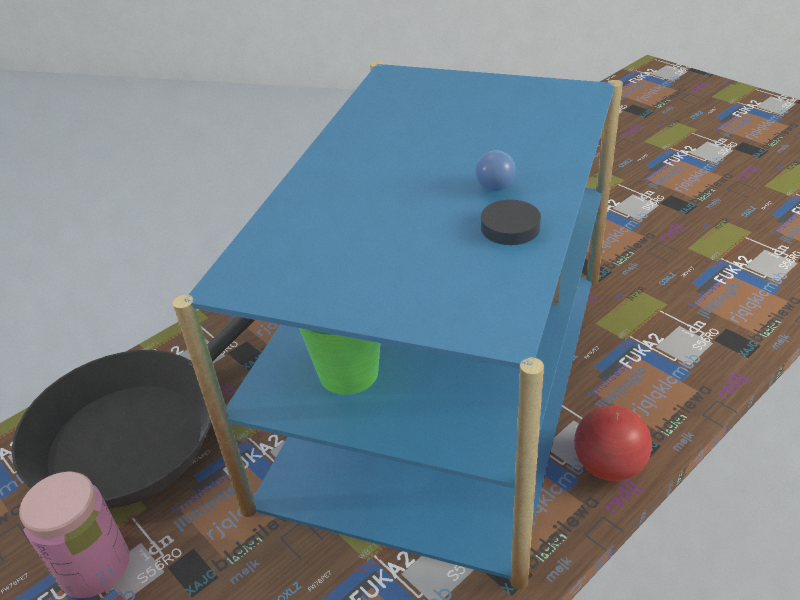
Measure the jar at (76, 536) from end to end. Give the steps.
True span ≈ 13.5 cm
Edge pixels: (41, 480), (109, 587)
Span in pixels = sqrt((109 - 41)^2 + (587 - 480)^2) = 127 px
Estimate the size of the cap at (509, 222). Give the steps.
True span ≈ 5.4 cm
Edge pixels: (481, 222), (540, 222)
Span in pixels = 540 - 481 = 59 px
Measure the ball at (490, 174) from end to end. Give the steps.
True span ≈ 3.7 cm
Edge pixels: (481, 184), (509, 156)
Span in pixels = sqrt((509 - 481)^2 + (184 - 156)^2) = 40 px
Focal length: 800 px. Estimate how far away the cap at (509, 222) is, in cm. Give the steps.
Depth = focal length * true span / span in pixels = 800 * 5.4 / 59 = 73.2 cm
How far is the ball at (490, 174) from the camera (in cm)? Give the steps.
Depth = focal length * true span / span in pixels = 800 * 3.7 / 40 = 74.0 cm
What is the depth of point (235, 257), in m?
0.744
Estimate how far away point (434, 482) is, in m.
0.904
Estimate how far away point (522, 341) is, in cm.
63.2
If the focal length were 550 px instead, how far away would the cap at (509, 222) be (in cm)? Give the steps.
Depth = focal length * true span / span in pixels = 550 * 5.4 / 59 = 50.3 cm
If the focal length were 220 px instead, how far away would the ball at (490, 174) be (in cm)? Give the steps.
Depth = focal length * true span / span in pixels = 220 * 3.7 / 40 = 20.4 cm
